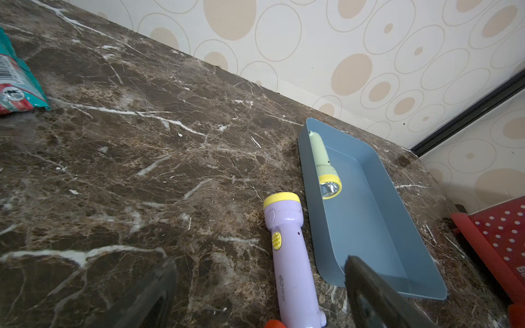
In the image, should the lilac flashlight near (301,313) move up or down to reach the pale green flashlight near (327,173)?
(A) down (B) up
(B) up
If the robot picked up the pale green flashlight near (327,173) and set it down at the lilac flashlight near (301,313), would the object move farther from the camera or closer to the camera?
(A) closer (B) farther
(A) closer
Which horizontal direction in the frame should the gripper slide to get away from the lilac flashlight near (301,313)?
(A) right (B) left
(B) left
